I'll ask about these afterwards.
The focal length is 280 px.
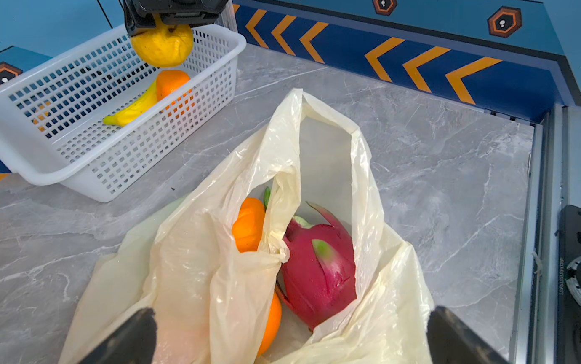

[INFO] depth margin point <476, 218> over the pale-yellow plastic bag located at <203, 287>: 164 mm
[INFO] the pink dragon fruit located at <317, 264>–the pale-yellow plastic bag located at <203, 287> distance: 102 mm
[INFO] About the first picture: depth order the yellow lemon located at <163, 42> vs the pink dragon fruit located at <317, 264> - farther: the yellow lemon
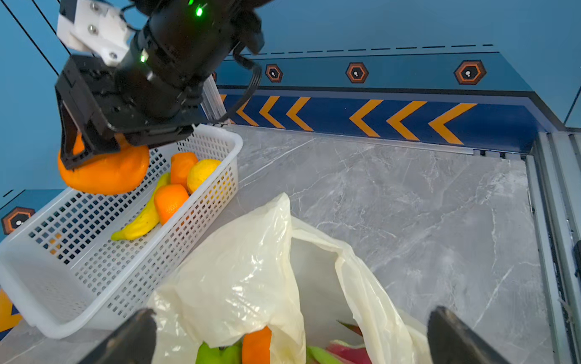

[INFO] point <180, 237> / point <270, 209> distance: 281 mm
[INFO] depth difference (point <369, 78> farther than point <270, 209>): 363 mm
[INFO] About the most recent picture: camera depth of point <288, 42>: 580 mm
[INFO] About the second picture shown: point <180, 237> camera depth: 426 mm
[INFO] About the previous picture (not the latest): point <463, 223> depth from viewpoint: 361 mm
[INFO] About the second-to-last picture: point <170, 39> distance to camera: 332 mm
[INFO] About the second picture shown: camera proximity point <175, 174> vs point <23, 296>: point <23, 296>
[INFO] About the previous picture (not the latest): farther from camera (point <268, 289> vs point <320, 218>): point <320, 218>
